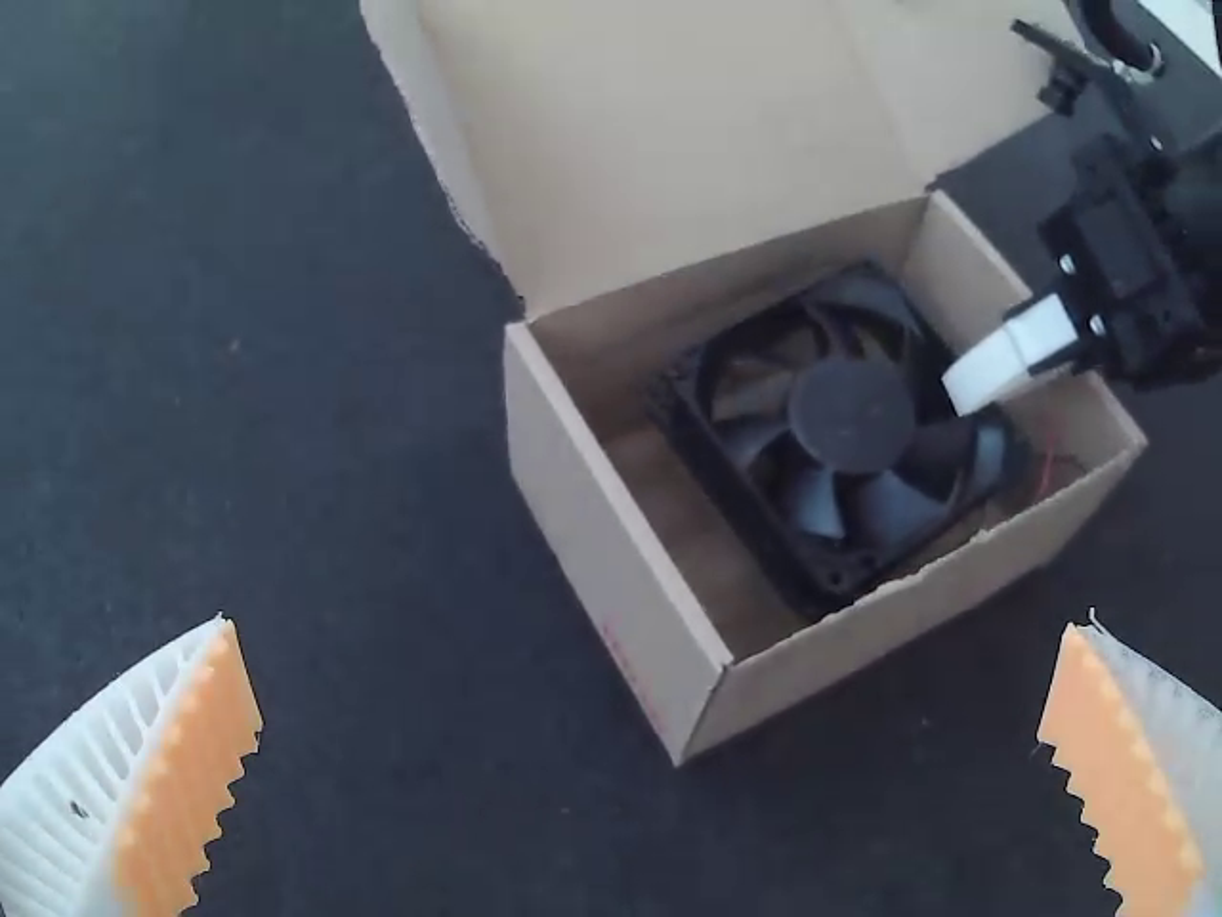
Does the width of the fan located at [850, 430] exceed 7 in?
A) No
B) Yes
A
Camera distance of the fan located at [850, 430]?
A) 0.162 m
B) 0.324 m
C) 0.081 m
B
